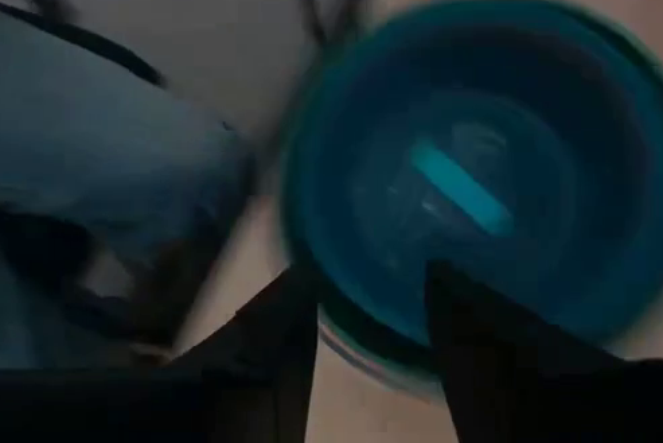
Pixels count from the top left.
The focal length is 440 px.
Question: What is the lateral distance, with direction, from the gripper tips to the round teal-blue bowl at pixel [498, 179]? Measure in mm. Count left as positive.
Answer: -61

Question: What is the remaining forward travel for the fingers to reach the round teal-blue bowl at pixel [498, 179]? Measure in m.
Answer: 0.077

